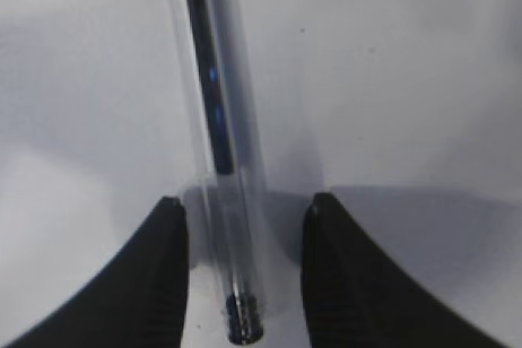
How distant is the pen located at (210, 88) from the gripper fingertips?
1: 0.028 m
2: 0.015 m

1

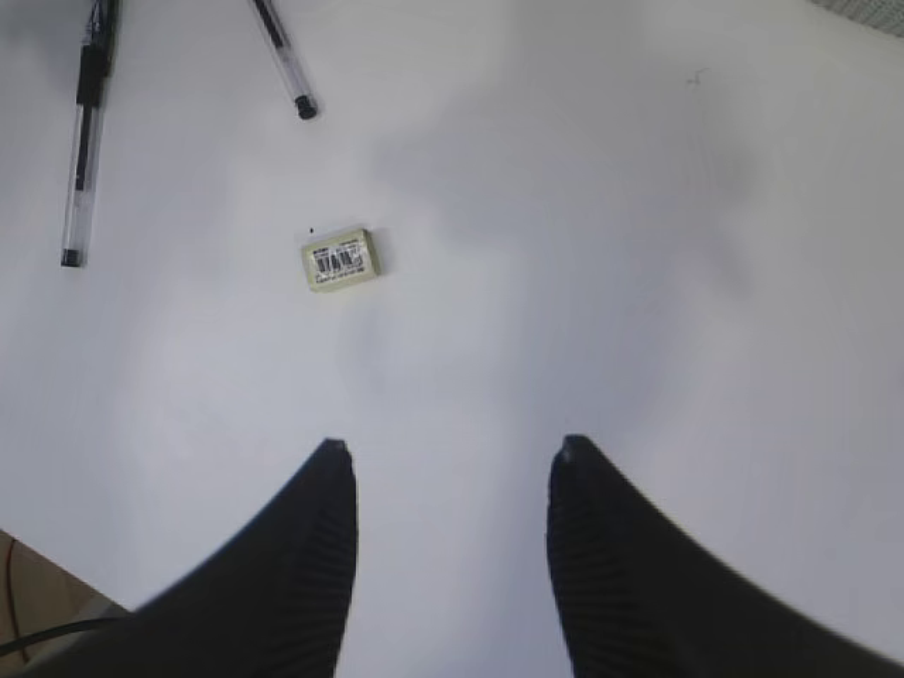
How distant is the eraser located at (342, 262) from the gripper fingertips?
1: 0.139 m
2: 0.212 m

2

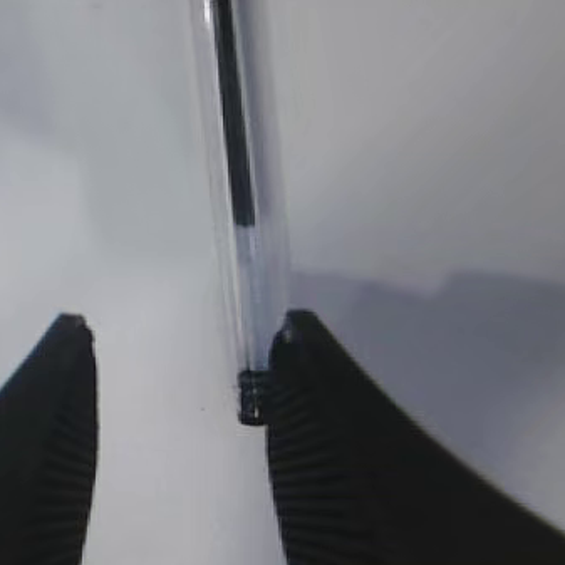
How distant is the pen located at (225, 113) from the gripper fingertips?
1: 0.073 m
2: 0.050 m
3: 0.107 m
4: 0.157 m

2

